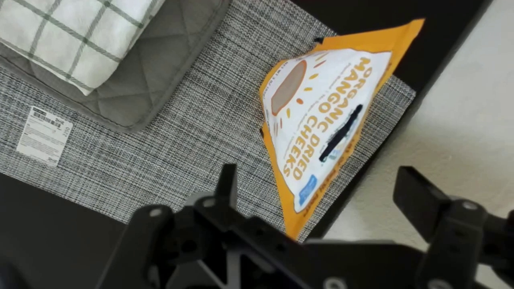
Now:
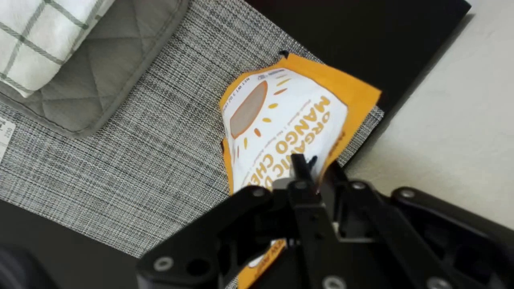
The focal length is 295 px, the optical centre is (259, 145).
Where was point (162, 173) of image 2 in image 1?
[206, 163]
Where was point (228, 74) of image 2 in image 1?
[266, 64]
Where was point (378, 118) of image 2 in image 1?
[410, 97]
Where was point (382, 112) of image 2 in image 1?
[414, 92]
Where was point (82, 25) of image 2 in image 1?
[138, 25]
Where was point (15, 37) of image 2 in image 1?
[79, 39]
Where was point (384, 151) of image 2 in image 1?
[419, 128]
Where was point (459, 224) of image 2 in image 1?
on the gripper
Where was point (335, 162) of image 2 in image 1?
moved
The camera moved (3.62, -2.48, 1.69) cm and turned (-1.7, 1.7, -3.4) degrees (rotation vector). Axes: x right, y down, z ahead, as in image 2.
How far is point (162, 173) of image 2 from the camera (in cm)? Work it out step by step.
In image 1: (206, 163)
Lens distortion: small
With the camera's turn undone = (206, 163) rotated by (1.7, -1.7, 3.4) degrees = (196, 151)
Shift in x = 196 - 162 = 34 px
Pixels from centre = 196 - 259 = -63 px
Depth = (focal length * move right - pixels from centre * move ahead) / shift = (295 * 3.62 - (-63) * 1.69) / 34 = (1067.9 - (-106.47)) / 34 = 1174.37 / 34 = 34.5 cm
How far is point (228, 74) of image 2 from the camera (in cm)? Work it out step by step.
In image 1: (266, 64)
Lens distortion: small
With the camera's turn undone = (266, 64) rotated by (1.7, -1.7, 3.4) degrees = (262, 55)
Shift in x = 262 - 228 = 34 px
Pixels from centre = 262 - 259 = 3 px
Depth = (focal length * move right - pixels from centre * move ahead) / shift = (295 * 3.62 - 3 * 1.69) / 34 = (1067.9 - 5.07) / 34 = 1062.83 / 34 = 31.3 cm
